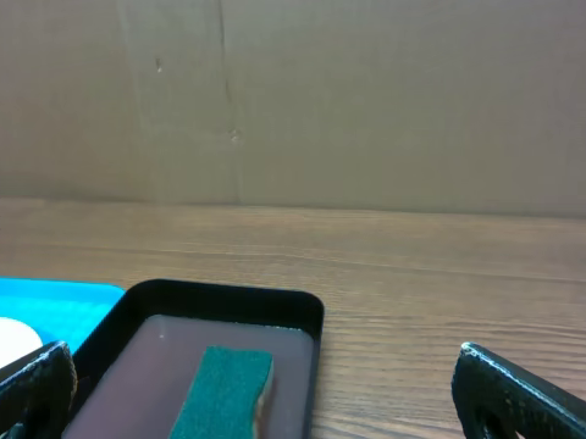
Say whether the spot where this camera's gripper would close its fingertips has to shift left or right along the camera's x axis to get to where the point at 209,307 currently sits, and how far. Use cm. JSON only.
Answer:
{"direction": "left", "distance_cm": 7.3}

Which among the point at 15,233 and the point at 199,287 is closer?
the point at 199,287

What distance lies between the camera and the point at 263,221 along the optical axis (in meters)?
0.59

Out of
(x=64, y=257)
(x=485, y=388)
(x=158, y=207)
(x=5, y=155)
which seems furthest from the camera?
(x=5, y=155)

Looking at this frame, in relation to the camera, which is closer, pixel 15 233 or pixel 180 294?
pixel 180 294

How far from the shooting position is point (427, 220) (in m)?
0.59

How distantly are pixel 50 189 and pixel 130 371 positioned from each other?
53.1 centimetres

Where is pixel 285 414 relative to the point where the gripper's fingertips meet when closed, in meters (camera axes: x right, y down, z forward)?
(0.002, 0.107, 0.193)

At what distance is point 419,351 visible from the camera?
1.148ft

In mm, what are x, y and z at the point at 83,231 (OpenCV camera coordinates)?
(-316, 18, 572)

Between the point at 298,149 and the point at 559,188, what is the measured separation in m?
0.37

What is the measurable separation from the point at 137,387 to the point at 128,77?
1.502ft

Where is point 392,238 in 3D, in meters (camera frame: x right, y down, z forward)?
(0.131, 0.025, 0.540)

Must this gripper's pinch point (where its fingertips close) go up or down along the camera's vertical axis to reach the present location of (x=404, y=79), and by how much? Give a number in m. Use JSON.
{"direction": "up", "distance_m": 0.219}

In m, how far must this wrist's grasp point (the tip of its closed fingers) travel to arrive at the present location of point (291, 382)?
0.24

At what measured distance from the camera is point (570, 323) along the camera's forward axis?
15.12 inches

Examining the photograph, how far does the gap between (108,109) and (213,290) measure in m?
0.40

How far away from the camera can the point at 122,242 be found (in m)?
0.54

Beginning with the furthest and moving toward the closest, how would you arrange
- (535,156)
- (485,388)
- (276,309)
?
(535,156) → (276,309) → (485,388)

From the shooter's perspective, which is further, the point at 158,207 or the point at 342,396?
the point at 158,207

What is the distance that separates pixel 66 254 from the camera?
511mm

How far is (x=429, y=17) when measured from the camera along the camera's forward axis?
49.6 centimetres

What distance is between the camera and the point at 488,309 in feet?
1.32

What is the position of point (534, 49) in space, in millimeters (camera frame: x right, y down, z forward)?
(290, -206, 499)

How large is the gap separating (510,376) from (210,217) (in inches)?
22.05

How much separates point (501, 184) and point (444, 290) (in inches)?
9.31

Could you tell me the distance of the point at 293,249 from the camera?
0.52 metres
